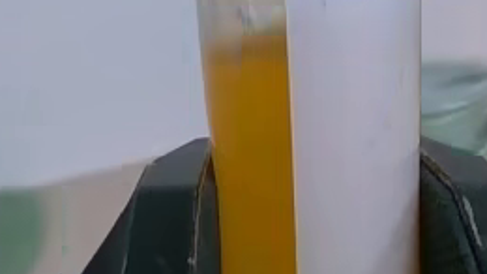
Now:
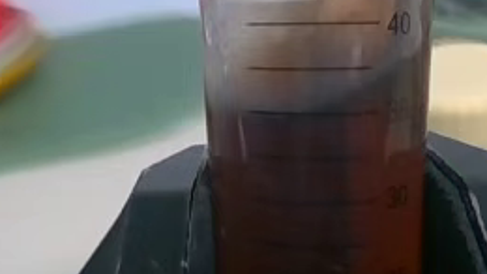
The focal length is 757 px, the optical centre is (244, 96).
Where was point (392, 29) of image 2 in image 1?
moved
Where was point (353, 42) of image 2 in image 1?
moved
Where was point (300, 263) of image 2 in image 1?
moved
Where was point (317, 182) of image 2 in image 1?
moved
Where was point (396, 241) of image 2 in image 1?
on the gripper
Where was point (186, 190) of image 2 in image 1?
on the gripper
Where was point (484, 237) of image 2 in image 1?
on the gripper
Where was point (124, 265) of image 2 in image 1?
on the gripper
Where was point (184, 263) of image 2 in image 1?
on the gripper
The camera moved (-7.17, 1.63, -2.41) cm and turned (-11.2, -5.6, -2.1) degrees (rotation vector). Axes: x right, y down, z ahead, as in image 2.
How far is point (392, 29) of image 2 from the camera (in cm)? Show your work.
Match in image 1: it moved, so can't triangulate
Depth by eye ≈ 7.4 cm
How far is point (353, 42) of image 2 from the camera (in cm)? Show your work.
Match in image 1: it moved, so can't triangulate
Depth by eye ≈ 7.3 cm
